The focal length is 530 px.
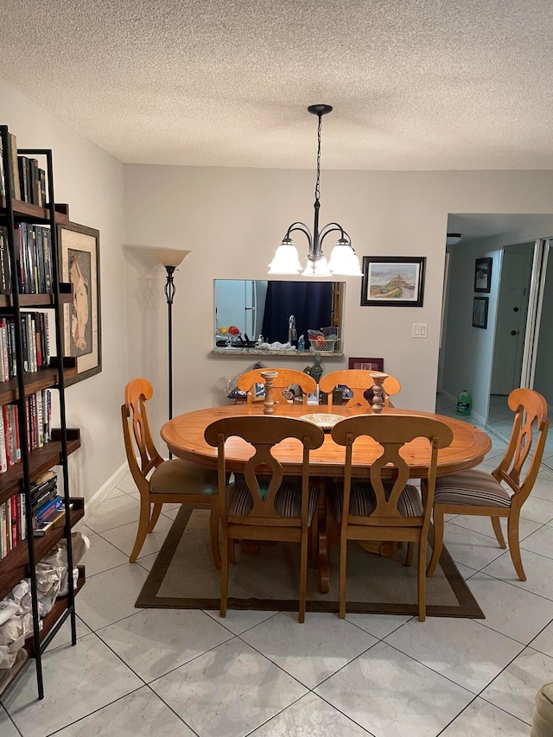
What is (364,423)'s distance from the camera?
216cm

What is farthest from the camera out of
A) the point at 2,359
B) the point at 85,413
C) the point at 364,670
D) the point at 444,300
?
the point at 444,300

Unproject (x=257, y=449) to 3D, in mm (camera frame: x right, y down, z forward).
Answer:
(-80, 335, 2182)

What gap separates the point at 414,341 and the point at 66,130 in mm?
2764

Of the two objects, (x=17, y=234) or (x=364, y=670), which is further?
(x=364, y=670)

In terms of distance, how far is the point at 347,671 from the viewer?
2.05m

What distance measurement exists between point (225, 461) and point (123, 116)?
1.88 m

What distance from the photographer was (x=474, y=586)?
2668 millimetres

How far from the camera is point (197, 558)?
2857 mm

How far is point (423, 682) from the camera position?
200 centimetres

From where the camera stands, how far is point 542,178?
3.88m

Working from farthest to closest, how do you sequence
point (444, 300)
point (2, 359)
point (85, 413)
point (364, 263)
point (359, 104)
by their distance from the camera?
point (444, 300), point (364, 263), point (85, 413), point (359, 104), point (2, 359)

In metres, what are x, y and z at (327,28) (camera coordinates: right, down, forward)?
(0.17, -1.13, 1.76)

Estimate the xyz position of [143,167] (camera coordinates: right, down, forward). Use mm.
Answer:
(-986, -1497, 3936)

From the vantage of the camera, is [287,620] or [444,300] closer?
[287,620]

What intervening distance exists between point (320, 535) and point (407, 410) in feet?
3.36

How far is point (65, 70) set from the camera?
2180mm

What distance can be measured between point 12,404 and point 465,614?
2.12 meters

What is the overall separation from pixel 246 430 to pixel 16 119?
177 centimetres

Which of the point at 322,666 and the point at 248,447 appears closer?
the point at 322,666

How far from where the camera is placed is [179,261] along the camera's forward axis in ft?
12.3

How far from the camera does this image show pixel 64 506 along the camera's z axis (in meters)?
2.10

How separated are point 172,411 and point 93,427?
86cm
